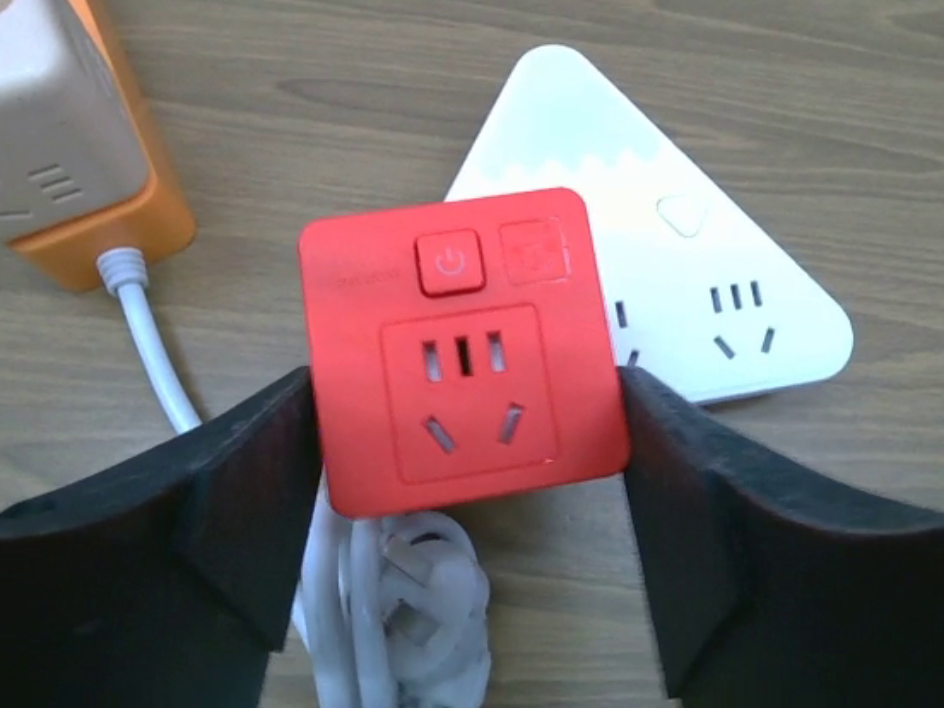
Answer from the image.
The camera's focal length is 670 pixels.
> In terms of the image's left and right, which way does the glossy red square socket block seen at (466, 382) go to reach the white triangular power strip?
Right
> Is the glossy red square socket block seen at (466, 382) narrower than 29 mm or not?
No
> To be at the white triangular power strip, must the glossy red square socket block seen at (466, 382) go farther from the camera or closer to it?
Farther
